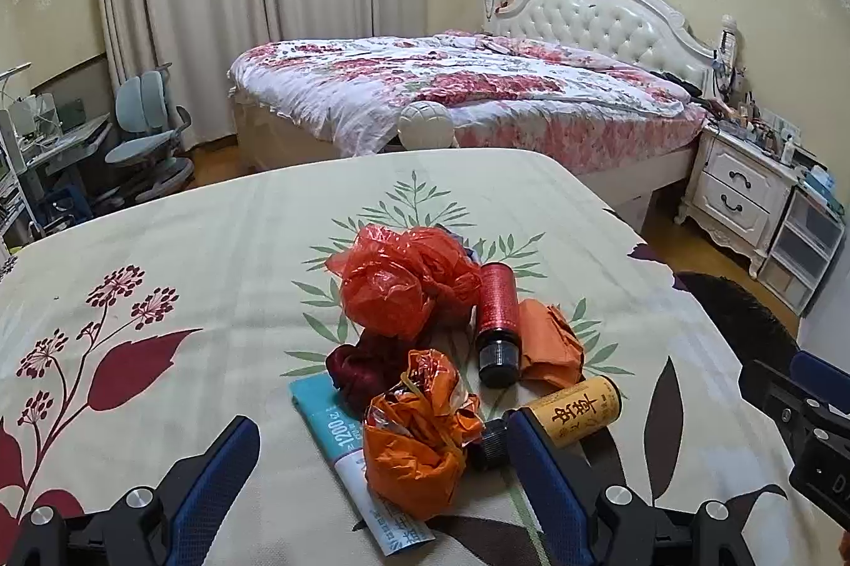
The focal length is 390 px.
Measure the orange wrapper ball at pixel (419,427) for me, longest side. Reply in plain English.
My estimate is 5.4 centimeters.
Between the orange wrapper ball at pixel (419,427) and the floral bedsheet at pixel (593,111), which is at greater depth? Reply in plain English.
the floral bedsheet
